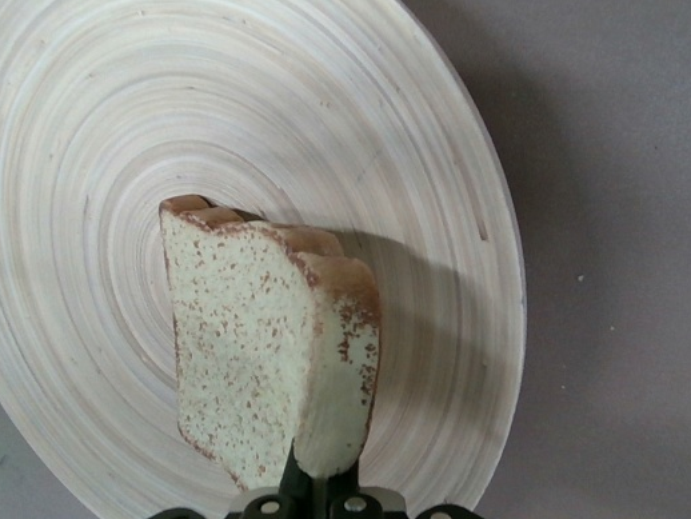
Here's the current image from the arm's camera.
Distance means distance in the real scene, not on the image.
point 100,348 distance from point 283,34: 196 mm.
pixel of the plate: 91,155
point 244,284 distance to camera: 169 mm.
